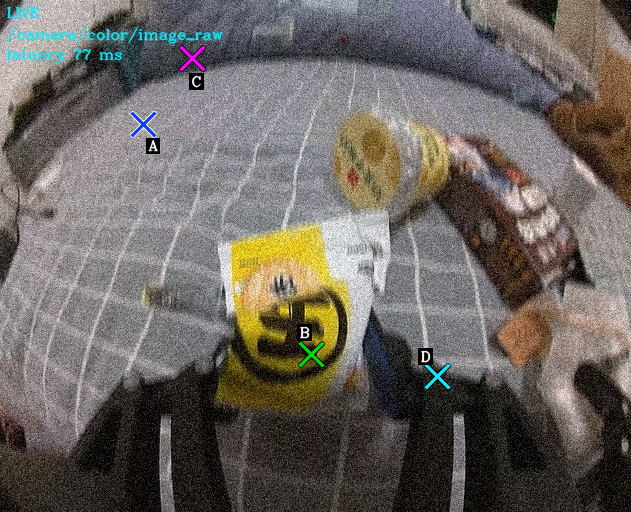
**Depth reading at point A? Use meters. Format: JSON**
{"result_m": 0.360}

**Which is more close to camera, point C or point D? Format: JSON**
{"result": "point D"}

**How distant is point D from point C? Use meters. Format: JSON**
{"result_m": 0.928}

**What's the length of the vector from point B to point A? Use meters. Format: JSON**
{"result_m": 0.519}

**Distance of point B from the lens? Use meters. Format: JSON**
{"result_m": 0.077}

